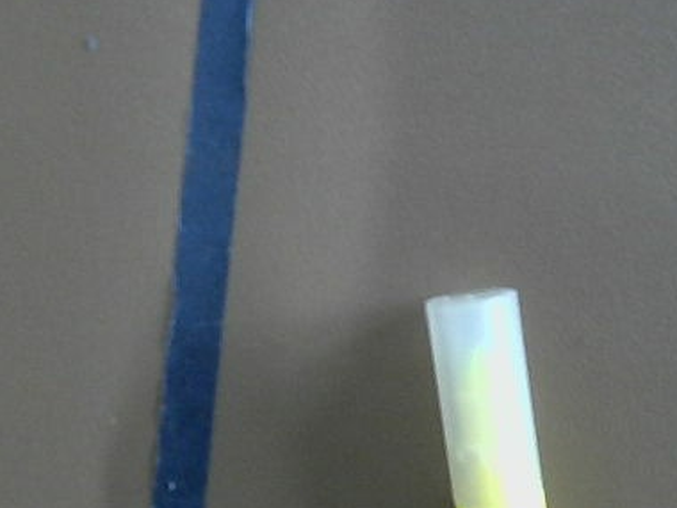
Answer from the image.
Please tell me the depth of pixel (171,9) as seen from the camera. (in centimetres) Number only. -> 14.9
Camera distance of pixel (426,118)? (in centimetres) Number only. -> 14.4
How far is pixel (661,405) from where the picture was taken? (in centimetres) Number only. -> 14.1
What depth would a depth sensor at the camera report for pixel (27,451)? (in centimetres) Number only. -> 15.8
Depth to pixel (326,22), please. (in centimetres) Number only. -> 14.6
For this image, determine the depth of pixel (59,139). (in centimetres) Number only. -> 15.4
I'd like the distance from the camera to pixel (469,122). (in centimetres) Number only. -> 14.3
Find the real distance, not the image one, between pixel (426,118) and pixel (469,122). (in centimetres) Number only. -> 0.8
